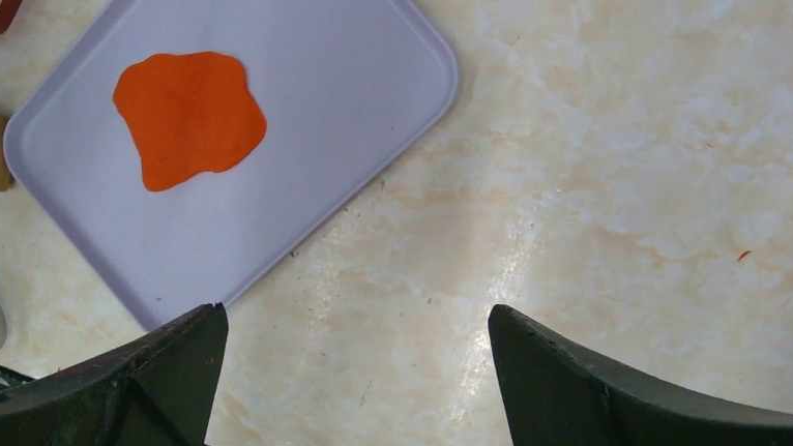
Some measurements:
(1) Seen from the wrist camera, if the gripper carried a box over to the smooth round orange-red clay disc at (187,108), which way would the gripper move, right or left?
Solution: left
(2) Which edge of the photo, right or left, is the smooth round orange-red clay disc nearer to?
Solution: left
